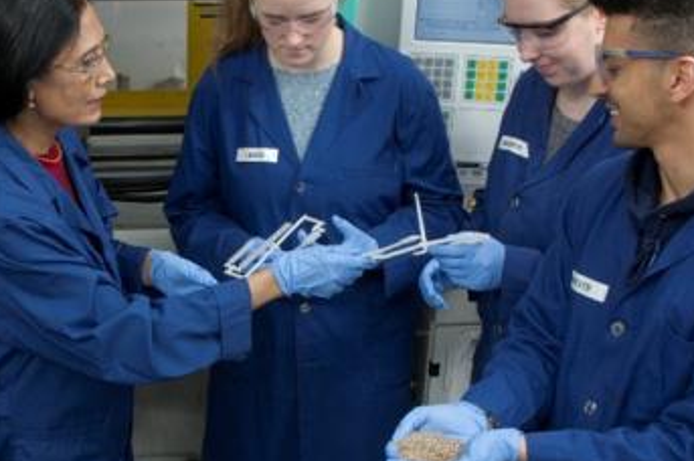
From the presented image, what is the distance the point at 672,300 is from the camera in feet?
4.46

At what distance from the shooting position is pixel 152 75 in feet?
16.7

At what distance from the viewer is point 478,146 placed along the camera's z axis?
2.16 meters

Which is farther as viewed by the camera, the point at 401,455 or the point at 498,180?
the point at 498,180

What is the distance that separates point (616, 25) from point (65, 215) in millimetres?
786

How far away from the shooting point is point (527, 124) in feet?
6.06

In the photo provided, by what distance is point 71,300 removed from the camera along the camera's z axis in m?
1.53

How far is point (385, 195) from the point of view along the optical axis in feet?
6.30

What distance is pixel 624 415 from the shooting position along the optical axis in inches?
56.3

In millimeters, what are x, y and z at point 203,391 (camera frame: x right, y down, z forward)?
(-329, 368, 2503)

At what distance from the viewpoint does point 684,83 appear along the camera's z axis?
1.32m

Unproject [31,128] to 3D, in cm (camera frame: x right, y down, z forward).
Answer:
(-47, -15, 163)

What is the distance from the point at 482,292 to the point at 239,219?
1.45 ft

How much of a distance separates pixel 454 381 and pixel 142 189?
783 mm

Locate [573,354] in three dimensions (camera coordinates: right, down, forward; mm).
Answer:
(293, 165, 1493)

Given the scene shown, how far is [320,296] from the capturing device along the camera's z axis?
1781 millimetres

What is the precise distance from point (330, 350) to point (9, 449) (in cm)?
57

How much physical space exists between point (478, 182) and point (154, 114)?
3.46 ft

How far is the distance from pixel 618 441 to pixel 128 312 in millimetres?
675

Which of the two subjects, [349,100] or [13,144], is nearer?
[13,144]

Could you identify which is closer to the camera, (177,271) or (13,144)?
(13,144)
